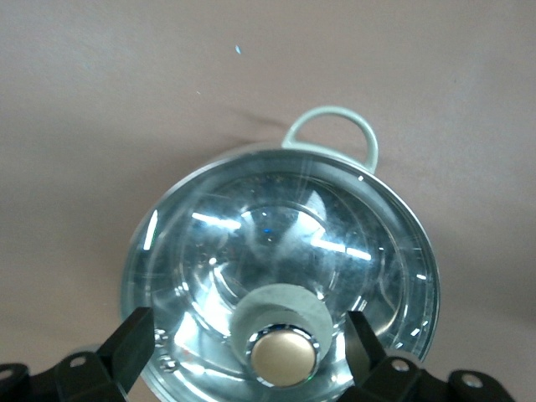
> The pot handle remains still. In the picture, must the lid travel down or up to get to it?
Up
> Which side should the gripper move toward to increase its distance from the pot handle?
Left
> With the gripper not moving, is it right or left that the lid must go in the image to align with it?
Left
